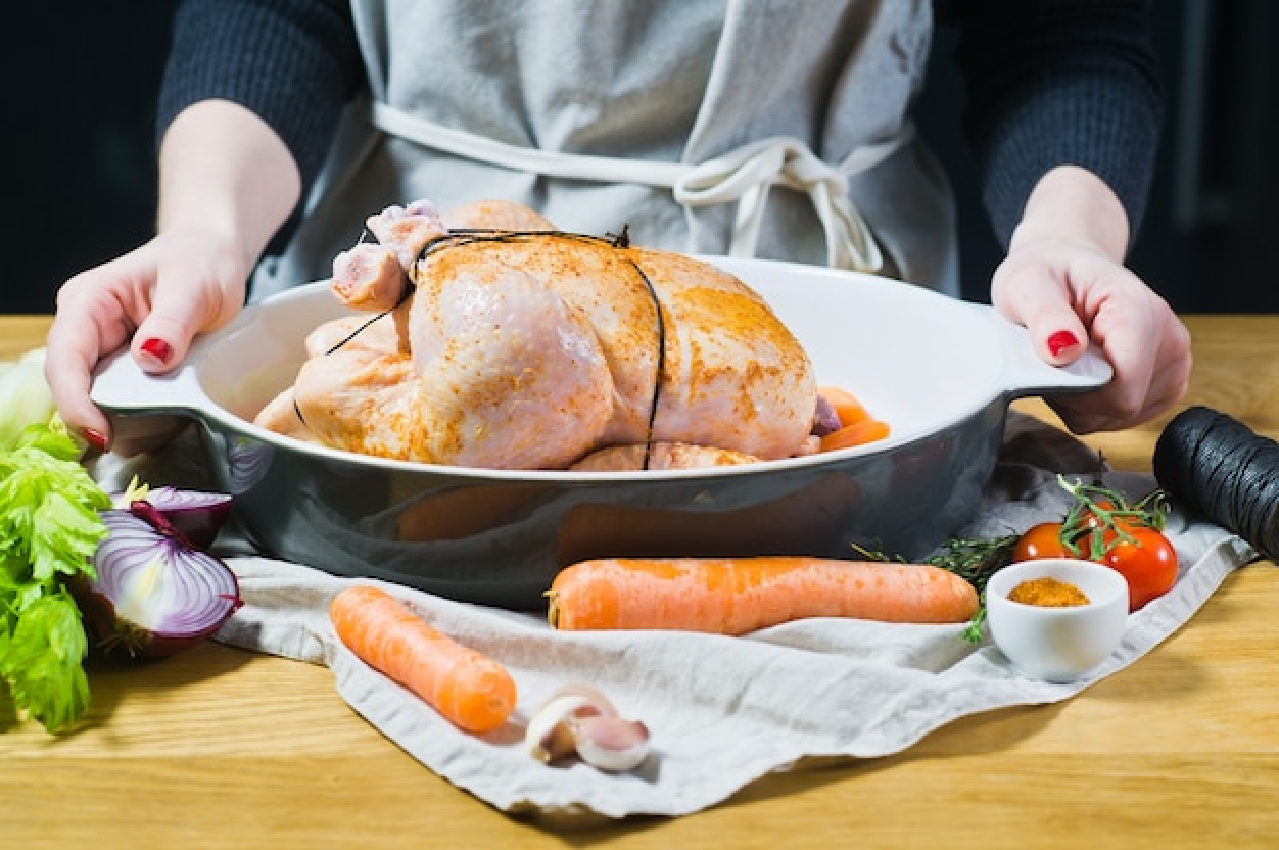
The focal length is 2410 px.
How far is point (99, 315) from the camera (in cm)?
119.2
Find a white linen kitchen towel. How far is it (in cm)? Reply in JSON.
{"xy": [724, 675], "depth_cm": 99.4}
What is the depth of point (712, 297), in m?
1.163
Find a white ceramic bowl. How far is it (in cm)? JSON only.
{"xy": [1059, 626], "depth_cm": 100.3}
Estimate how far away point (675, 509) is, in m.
1.042
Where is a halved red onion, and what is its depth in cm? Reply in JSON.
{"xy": [154, 587], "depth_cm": 103.2}
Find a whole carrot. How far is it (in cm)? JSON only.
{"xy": [752, 593], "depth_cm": 104.4}
